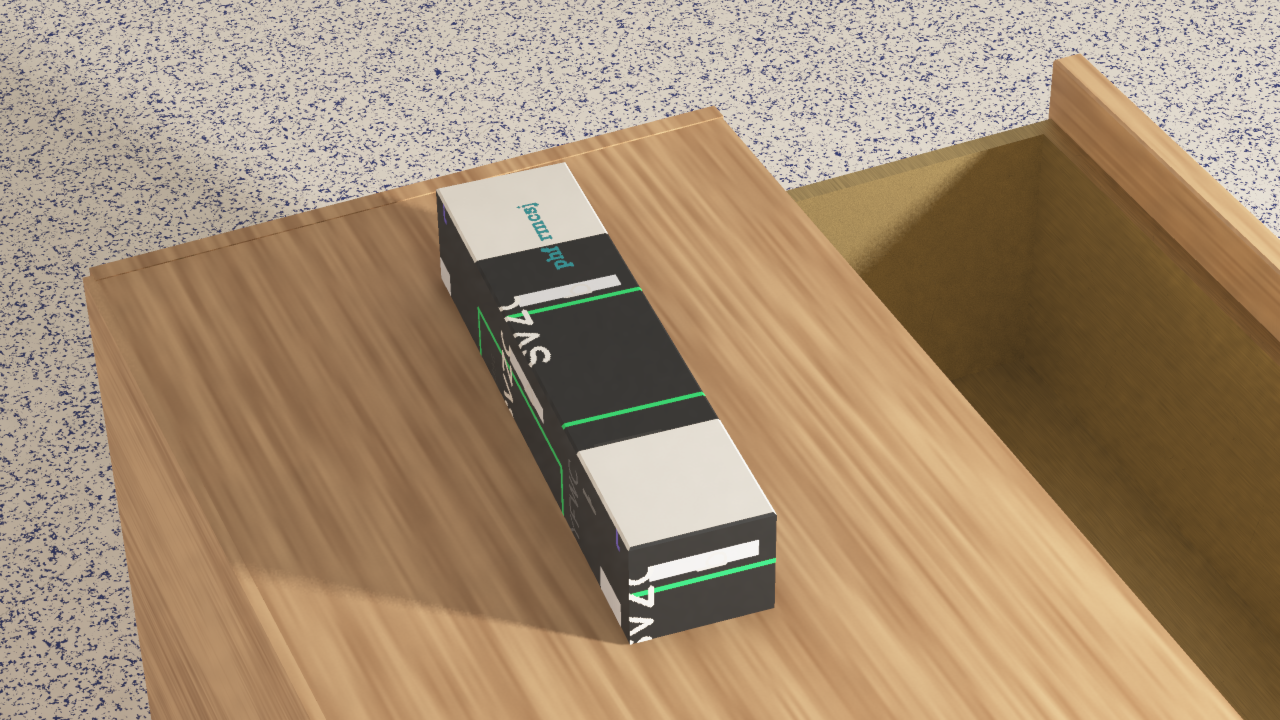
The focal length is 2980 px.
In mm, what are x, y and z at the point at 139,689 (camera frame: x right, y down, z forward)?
(-216, 142, 1284)

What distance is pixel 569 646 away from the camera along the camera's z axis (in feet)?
2.839

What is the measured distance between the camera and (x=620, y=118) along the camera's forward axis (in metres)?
1.630

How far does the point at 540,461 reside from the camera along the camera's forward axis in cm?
92.4

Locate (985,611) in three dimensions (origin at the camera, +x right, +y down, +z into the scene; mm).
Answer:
(101, 74, 875)

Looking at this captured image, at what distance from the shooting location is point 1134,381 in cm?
112.2

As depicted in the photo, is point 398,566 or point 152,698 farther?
point 152,698

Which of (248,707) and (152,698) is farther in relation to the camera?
(152,698)

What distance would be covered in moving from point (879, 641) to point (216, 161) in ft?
2.677

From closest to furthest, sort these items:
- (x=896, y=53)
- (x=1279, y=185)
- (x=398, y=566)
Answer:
1. (x=398, y=566)
2. (x=1279, y=185)
3. (x=896, y=53)

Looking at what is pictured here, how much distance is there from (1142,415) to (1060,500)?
0.045 m

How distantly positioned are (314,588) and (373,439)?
0.070 m

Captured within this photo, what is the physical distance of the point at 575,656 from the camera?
33.93 inches

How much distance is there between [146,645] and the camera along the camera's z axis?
1.099 metres

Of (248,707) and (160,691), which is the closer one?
(248,707)

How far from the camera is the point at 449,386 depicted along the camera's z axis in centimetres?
96.1

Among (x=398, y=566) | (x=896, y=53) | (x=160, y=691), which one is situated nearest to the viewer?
(x=398, y=566)

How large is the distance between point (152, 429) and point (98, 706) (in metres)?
0.349

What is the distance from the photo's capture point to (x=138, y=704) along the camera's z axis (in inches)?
50.27

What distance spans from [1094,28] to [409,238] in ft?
2.518

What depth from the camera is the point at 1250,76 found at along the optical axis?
1657 millimetres

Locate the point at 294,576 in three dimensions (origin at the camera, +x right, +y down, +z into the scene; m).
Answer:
(-0.103, 0.065, 0.890)
